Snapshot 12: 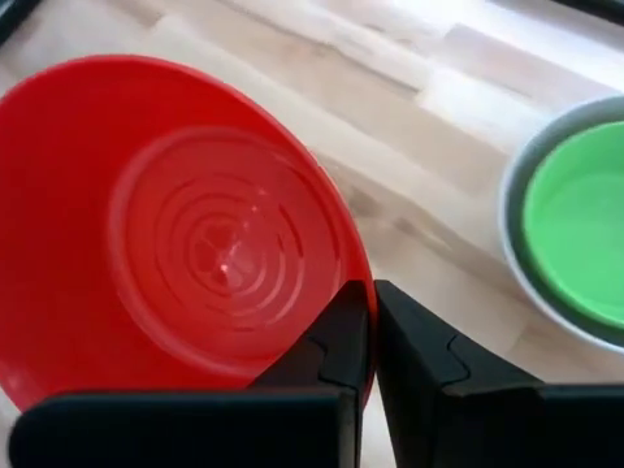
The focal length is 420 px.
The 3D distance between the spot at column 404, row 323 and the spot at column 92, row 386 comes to 11cm.
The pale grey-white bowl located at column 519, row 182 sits 24cm from the camera.
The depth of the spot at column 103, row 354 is 14cm.
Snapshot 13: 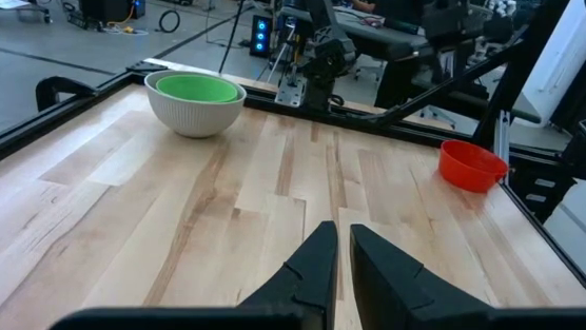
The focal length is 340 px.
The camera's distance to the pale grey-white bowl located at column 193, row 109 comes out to 48cm.
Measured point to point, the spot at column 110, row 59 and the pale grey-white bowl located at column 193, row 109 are 350cm apart.
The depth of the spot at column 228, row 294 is 31cm.
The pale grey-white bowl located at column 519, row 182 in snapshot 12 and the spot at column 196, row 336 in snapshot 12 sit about 19cm from each other.
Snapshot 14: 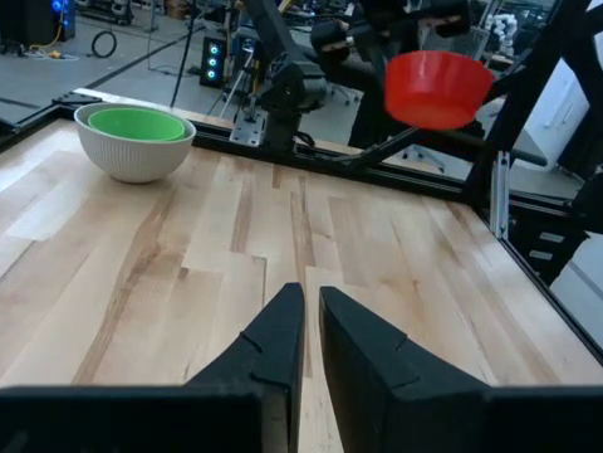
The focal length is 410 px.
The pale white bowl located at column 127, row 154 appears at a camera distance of 46cm.
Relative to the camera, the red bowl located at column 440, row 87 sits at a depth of 43cm.
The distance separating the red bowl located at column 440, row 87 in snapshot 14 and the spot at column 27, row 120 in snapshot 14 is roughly 57cm.
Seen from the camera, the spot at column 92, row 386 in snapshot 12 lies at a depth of 14cm.
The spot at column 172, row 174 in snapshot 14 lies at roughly 57cm from the camera.
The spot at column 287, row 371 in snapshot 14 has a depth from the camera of 6cm.
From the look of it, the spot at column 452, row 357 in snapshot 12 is 7cm from the camera.
